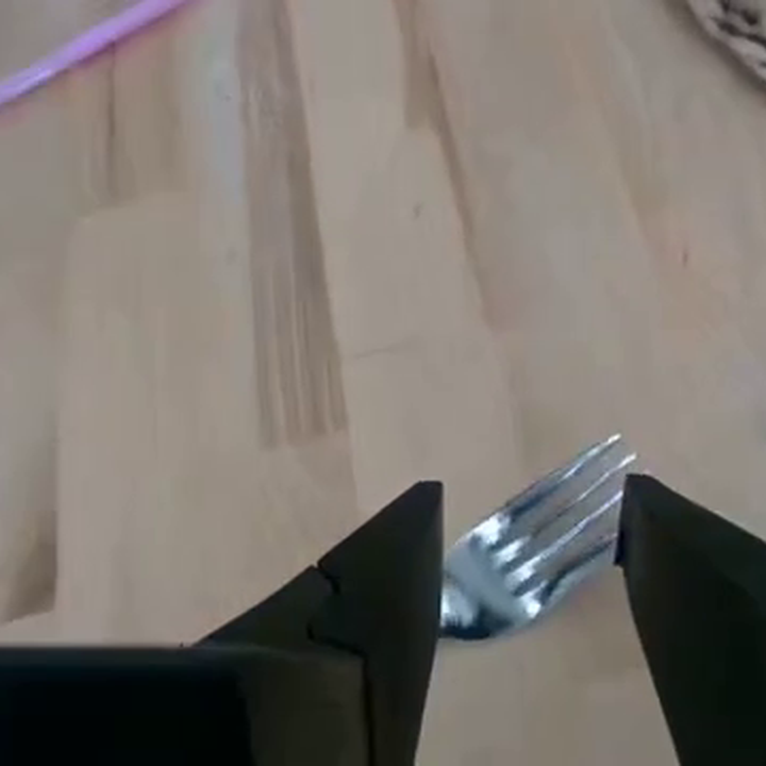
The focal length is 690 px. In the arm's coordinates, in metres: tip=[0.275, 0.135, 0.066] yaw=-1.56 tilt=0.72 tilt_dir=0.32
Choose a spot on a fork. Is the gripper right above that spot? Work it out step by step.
Fork: at (533, 552)
Going straight down, the gripper lands at: (571, 546)
Gap right in the picture ≈ -0.010 m
Gap up in the picture ≈ -0.002 m
Picture right, in the arm's axes = (cos(yaw), sin(yaw)) = (cos(-1.56), sin(-1.56)) = (0.011, -1.000)
Picture up, in the arm's axes = (-sin(yaw), cos(yaw)) = (1.000, 0.011)
Move = gap right × picture right + gap up × picture up = -0.010 × (0.011, -1.000) + (-0.002) × (1.000, 0.011) = (-0.002, 0.010) m
New position = tip + move = (0.275, 0.135) + (-0.002, 0.010) = (0.273, 0.145) m
Length of the move = √((-0.002)² + 0.010²) = 0.010 m
Lined up (within 0.02 m)? 0.010 < 0.02, so yes
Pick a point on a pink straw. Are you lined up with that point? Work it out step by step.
Pink straw: at (3, 92)
Going straight down, the gripper lands at: (571, 546)
Gap right in the picture ≈ -0.210 m
Gap up in the picture ≈ 0.173 m
Picture right, in the arm's axes = (cos(yaw), sin(yaw)) = (cos(-1.56), sin(-1.56)) = (0.011, -1.000)
Picture up, in the arm's axes = (-sin(yaw), cos(yaw)) = (1.000, 0.011)
Move = gap right × picture right + gap up × picture up = -0.210 × (0.011, -1.000) + 0.173 × (1.000, 0.011) = (0.171, 0.212) m
New position = tip + move = (0.275, 0.135) + (0.171, 0.212) = (0.446, 0.347) m
Length of the move = √(0.171² + 0.212²) = 0.272 m
Lined up (within 0.02 m)? 0.272 ≥ 0.02, so no
